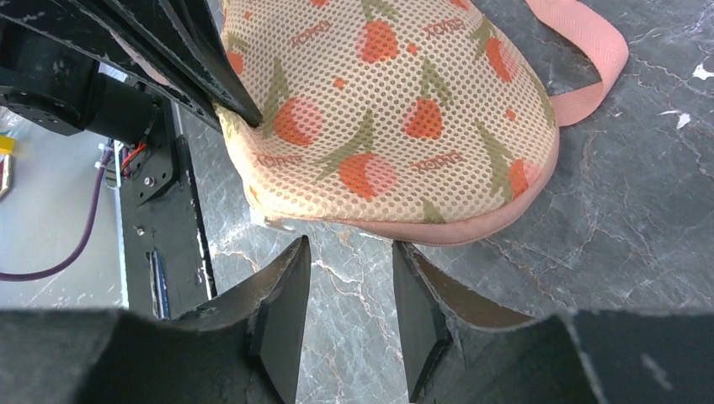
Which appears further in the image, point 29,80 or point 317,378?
point 29,80

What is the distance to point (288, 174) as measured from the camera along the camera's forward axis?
0.448 feet

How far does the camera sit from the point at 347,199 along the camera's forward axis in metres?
0.130

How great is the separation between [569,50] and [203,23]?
0.650 ft

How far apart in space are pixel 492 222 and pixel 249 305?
0.339 ft

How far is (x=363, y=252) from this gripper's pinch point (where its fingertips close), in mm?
103

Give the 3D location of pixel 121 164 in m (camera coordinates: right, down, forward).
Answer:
(-0.289, -0.048, 0.447)

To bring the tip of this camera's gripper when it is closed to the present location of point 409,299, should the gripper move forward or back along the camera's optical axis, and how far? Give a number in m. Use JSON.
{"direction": "back", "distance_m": 0.048}

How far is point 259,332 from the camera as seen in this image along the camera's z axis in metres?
0.068

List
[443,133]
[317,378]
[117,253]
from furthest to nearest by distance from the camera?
[117,253] → [317,378] → [443,133]

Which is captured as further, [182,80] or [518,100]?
[518,100]

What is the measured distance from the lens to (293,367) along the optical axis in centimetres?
10.4

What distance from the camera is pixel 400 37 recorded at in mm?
169

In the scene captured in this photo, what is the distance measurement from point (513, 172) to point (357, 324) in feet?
0.476

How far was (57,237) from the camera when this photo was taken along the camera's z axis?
0.491 m

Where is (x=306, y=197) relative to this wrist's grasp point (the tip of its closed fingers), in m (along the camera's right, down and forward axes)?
(-0.016, -0.019, -0.019)

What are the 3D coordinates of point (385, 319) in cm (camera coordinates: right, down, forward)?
(1.9, 7.4, 23.2)

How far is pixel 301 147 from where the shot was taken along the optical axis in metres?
0.153

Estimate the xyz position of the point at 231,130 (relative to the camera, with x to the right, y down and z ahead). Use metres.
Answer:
(-0.049, -0.029, 0.144)

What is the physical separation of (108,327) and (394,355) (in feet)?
0.699

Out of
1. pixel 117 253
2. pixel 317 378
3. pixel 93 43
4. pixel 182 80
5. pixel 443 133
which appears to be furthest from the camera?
pixel 117 253

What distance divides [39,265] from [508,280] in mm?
602

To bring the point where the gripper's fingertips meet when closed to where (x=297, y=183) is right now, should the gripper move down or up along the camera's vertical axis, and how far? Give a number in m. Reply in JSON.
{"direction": "up", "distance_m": 0.024}

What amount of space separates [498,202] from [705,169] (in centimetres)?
11.1

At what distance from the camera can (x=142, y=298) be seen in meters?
0.360

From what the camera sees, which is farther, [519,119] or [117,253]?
[117,253]

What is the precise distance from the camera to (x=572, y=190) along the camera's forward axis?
19.4cm
